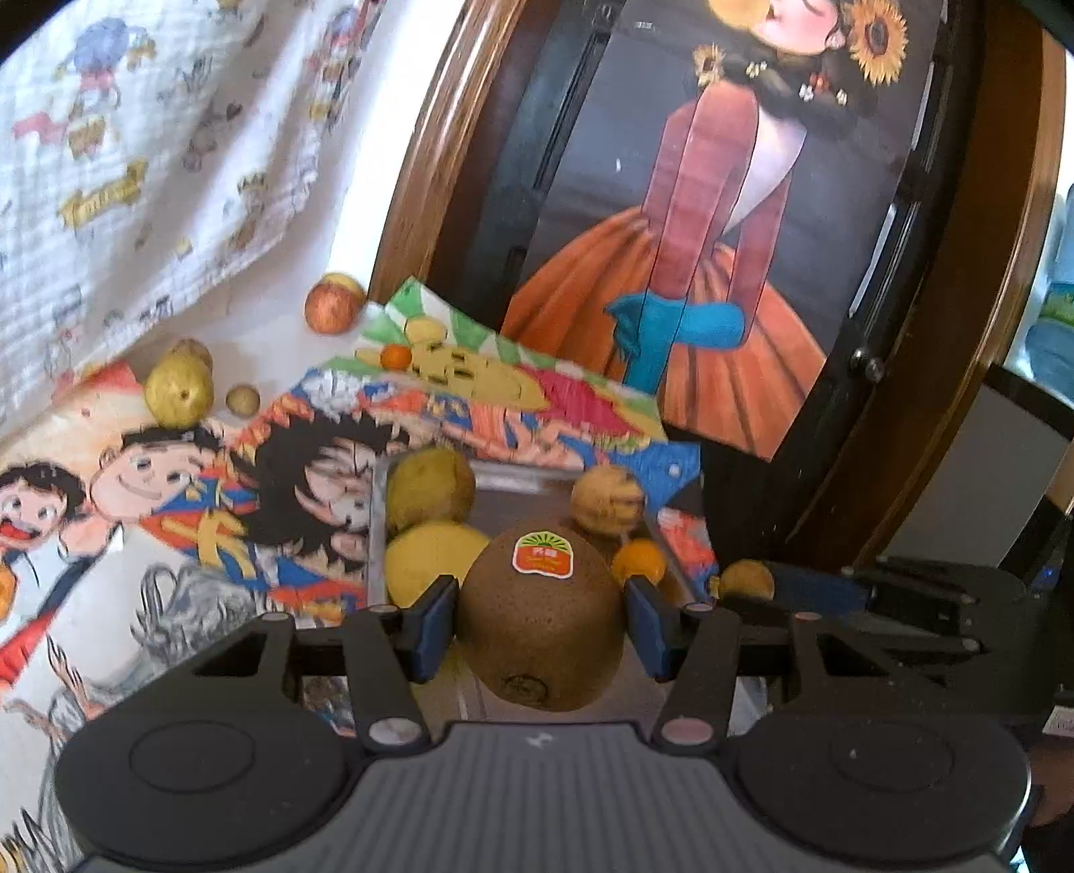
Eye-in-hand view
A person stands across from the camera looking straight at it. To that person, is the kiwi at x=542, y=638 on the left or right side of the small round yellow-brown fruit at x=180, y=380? left
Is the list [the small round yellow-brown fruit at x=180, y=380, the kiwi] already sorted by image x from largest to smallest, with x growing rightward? no
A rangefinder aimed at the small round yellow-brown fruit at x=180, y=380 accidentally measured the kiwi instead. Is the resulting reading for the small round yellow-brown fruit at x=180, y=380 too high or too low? too low
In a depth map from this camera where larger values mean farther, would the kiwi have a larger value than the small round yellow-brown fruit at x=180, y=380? no
